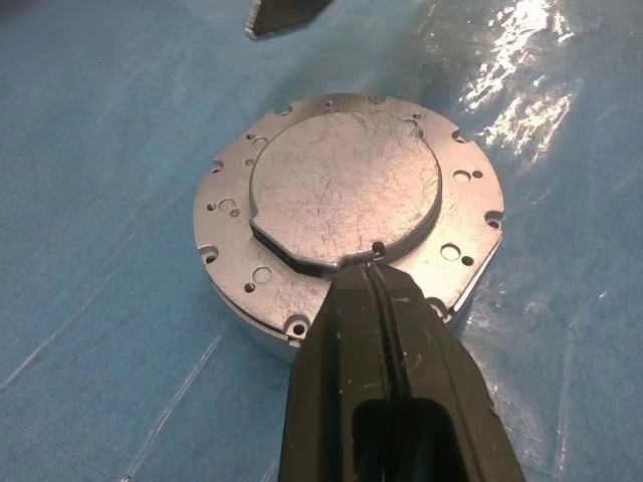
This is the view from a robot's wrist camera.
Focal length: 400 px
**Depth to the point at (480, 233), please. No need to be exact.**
5 in

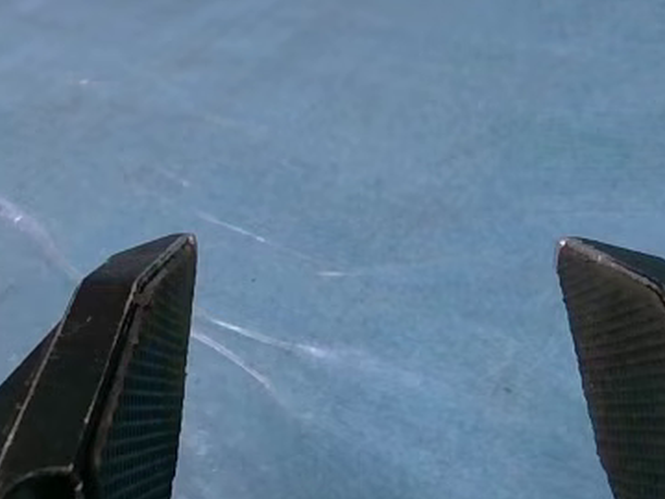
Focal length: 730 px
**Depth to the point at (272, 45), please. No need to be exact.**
11 in

